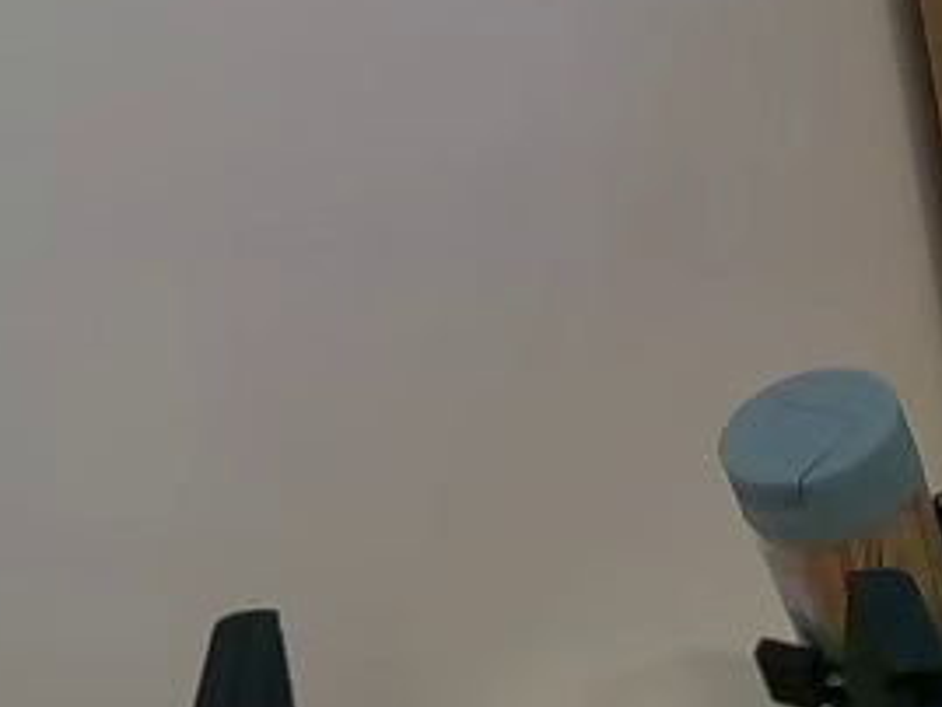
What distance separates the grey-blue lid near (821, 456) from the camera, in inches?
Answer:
14.1 inches
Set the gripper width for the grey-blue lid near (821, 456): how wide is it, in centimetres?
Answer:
4.9 centimetres
